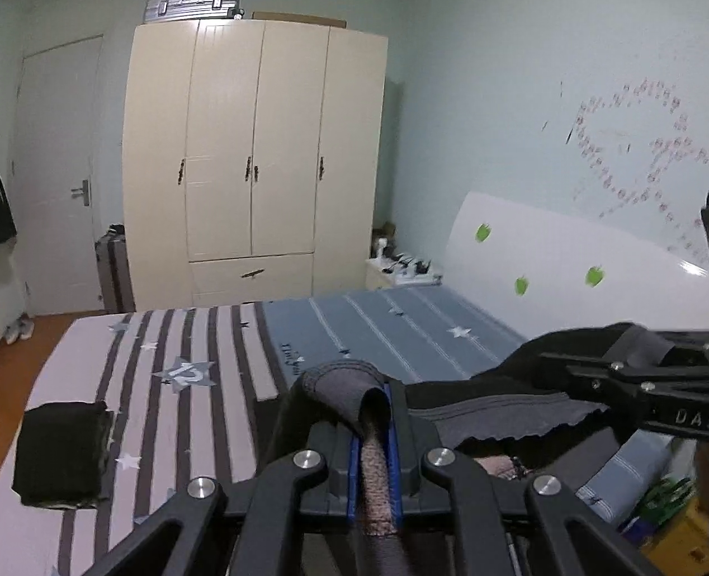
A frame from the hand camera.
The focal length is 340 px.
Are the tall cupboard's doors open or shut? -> They are shut.
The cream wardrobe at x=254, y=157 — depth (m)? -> 1.76 m
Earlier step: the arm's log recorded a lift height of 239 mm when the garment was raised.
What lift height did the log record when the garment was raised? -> The log recorded a lift height of 239 mm.
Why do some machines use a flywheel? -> A flywheel stores energy as it spins, which helps keep the machine's speed steady.
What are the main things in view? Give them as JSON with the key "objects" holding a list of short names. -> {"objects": ["wardrobe", "door", "suitcase", "bed", "striped bedding", "headboard", "folded dark cloth", "dark garment with grey trim", "robot grippers"]}
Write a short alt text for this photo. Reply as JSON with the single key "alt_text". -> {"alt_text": "Robot grippers holding a dark garment with grey trim above a bed in a bedroom"}
